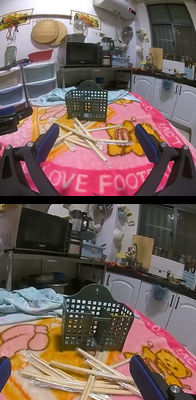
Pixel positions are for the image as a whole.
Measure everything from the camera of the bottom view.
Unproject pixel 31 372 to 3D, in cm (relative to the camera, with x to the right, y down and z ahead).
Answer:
(-12.8, 13.9, 24.0)

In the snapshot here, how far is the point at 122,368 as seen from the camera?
32.2 centimetres

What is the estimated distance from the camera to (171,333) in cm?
142.0

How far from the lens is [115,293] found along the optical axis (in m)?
1.66

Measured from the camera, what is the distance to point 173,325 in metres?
1.40

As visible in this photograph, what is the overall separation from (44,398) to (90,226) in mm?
1649

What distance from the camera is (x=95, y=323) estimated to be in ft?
1.18

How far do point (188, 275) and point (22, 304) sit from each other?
1969mm

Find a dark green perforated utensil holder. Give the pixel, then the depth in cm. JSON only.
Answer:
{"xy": [96, 325], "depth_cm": 36.0}

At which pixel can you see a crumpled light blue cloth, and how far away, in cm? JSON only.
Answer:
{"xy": [12, 308], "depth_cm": 43.6}

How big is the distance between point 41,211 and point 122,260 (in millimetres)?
1431

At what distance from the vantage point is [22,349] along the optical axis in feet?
0.97

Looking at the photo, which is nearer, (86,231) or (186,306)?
(186,306)

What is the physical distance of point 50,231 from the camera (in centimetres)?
81.0

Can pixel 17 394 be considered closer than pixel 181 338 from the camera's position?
Yes

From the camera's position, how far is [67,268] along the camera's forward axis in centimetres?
160.3

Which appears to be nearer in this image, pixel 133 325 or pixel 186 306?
pixel 133 325

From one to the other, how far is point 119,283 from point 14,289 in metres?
1.08

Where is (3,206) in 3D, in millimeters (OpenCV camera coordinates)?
(-595, -705, 688)
